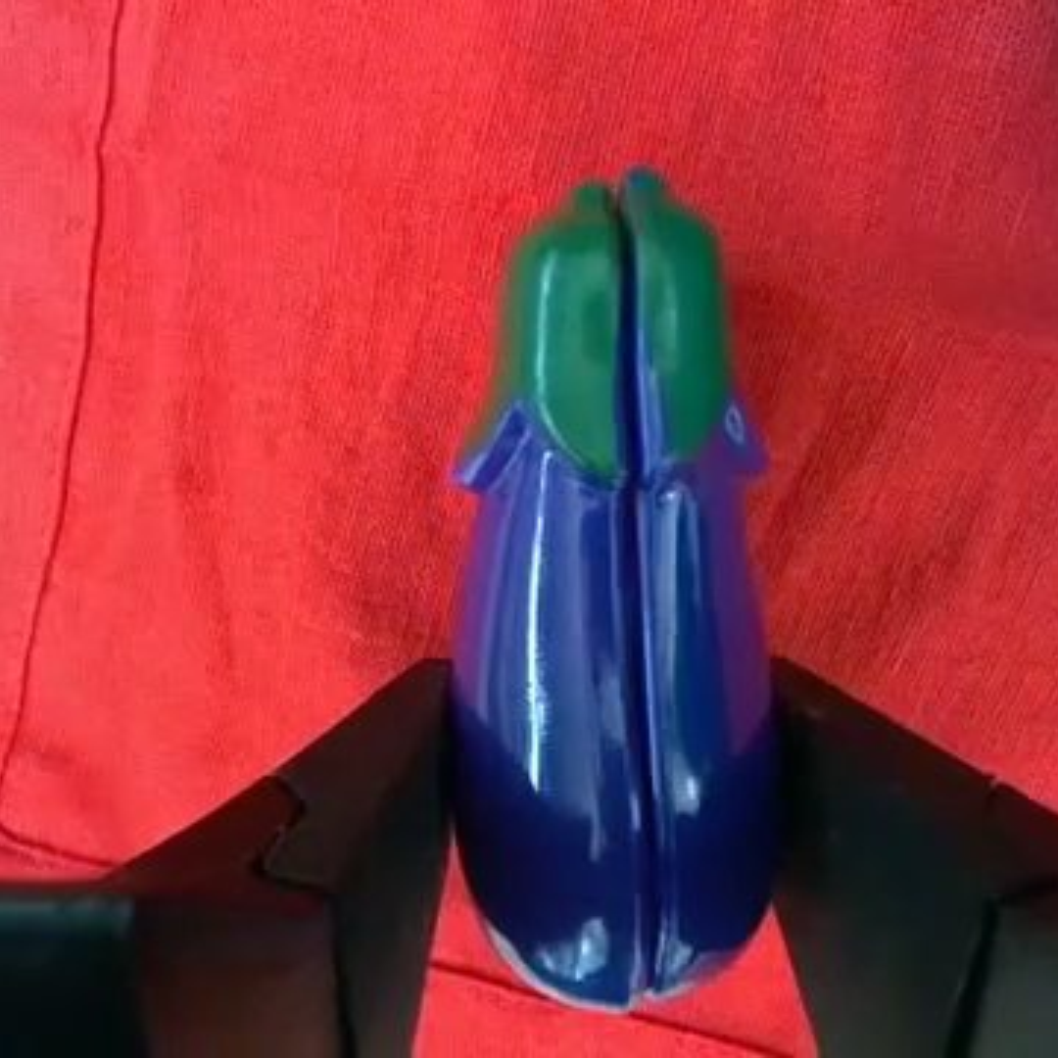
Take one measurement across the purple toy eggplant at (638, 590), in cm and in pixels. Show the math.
Real size: about 2.7 cm
Endpoints: (462, 590), (756, 590)
Size in pixels = 756 - 462 = 294 px
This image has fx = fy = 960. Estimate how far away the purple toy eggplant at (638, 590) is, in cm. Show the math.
Depth = focal length * real size / size in pixels = 960 * 2.7 / 294 = 8.8 cm
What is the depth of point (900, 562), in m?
0.10
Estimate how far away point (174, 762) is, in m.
0.11
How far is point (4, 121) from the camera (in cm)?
10.2
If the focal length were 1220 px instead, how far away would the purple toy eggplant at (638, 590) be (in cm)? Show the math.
Depth = focal length * real size / size in pixels = 1220 * 2.7 / 294 = 11.2 cm
